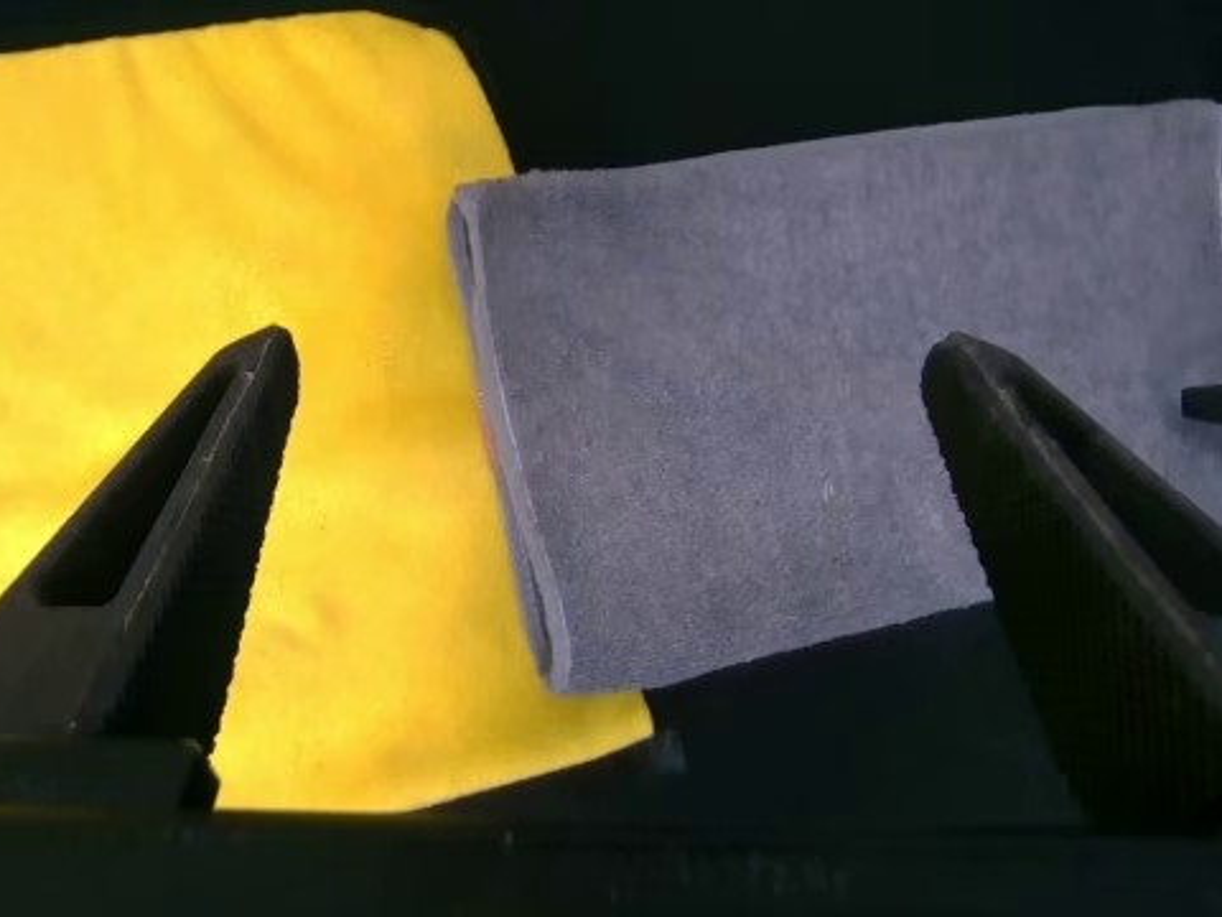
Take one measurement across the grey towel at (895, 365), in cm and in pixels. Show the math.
Physical size ≈ 18.2 cm
Opposite edges: (850, 138), (944, 608)
Size in the image = √((944 − 850)² + (608 − 138)²) = 479 px
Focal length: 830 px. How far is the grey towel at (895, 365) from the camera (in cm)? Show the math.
Depth = focal length × physical size ÷ size in the image = 830 × 18.2 ÷ 479 = 31.5 cm
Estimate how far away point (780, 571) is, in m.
0.285
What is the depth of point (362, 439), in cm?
26.6
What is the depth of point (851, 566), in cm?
29.0
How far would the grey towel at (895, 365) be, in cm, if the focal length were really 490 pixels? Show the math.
Depth = focal length × physical size ÷ size in the image = 490 × 18.2 ÷ 479 = 18.6 cm
